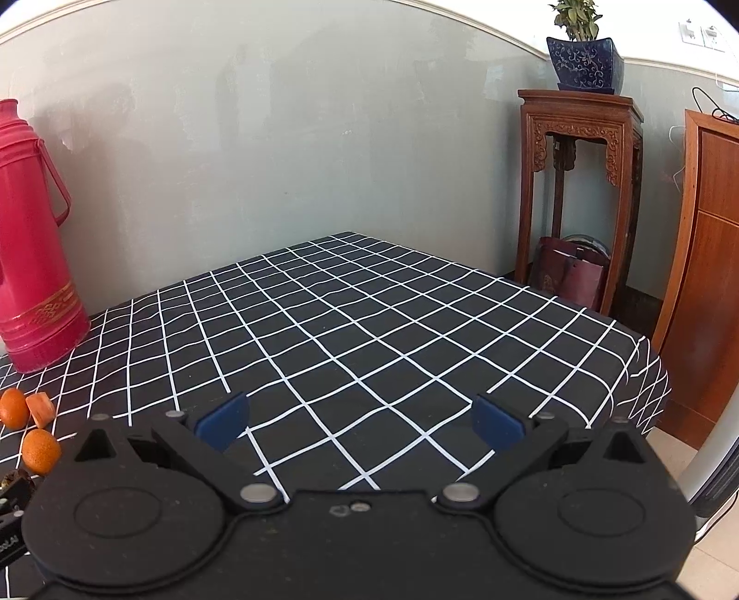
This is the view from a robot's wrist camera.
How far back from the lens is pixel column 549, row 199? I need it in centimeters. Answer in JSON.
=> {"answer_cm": 98.5}
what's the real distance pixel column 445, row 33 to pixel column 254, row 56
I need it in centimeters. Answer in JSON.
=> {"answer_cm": 49.8}
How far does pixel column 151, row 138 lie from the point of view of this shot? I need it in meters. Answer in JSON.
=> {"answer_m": 0.405}
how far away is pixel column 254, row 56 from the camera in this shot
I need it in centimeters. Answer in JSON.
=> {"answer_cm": 43.8}
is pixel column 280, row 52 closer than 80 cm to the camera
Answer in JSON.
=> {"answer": true}
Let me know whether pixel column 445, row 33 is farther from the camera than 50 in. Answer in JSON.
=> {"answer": false}
